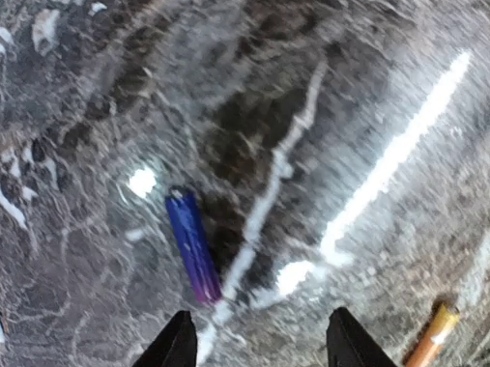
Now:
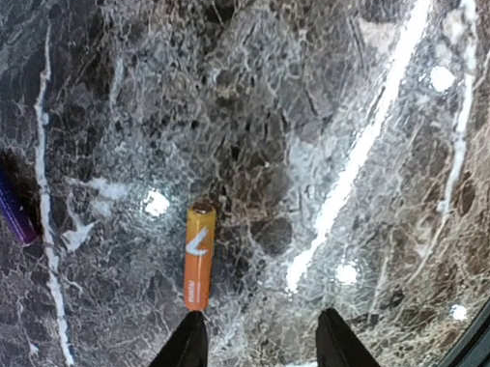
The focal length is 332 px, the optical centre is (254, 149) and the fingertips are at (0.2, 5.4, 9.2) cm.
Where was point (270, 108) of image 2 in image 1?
[486, 210]
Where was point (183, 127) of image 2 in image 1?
[426, 213]
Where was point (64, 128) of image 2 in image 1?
[308, 188]
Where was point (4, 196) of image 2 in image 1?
[193, 240]
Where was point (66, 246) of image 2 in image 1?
[249, 303]
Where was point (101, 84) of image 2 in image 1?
[370, 154]
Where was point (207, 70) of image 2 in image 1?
[460, 169]
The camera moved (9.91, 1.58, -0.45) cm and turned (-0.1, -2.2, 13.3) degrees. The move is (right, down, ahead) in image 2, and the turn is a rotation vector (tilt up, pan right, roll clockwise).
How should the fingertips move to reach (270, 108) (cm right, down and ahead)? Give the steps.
Same point in image 1: (486, 210)
Lens distortion: too large to triangulate
Depth by eye ≈ 11.5 cm
Right of the camera = (x - centre x) × depth / focal length = (270 - 254) × 11.5 / 332 = 0.6 cm
Down from the camera = (y - centre y) × depth / focal length = (108 - 149) × 11.5 / 332 = -1.4 cm
Offset = (right, down, depth) - fingertips = (0.6, -1.4, 11.5) - (0.2, 5.4, 9.2) = (0.4, -6.8, 2.3) cm
Would closing now pinch that exact spot? no
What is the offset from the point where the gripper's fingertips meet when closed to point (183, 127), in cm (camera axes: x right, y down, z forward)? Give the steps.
Same point in image 1: (426, 213)
Lens distortion: too large to triangulate
Depth by eye ≈ 11.5 cm
Right of the camera = (x - centre x) × depth / focal length = (183 - 254) × 11.5 / 332 = -2.5 cm
Down from the camera = (y - centre y) × depth / focal length = (127 - 149) × 11.5 / 332 = -0.8 cm
Offset = (right, down, depth) - fingertips = (-2.5, -0.8, 11.5) - (0.2, 5.4, 9.2) = (-2.7, -6.2, 2.3) cm
Would closing now pinch that exact spot? no
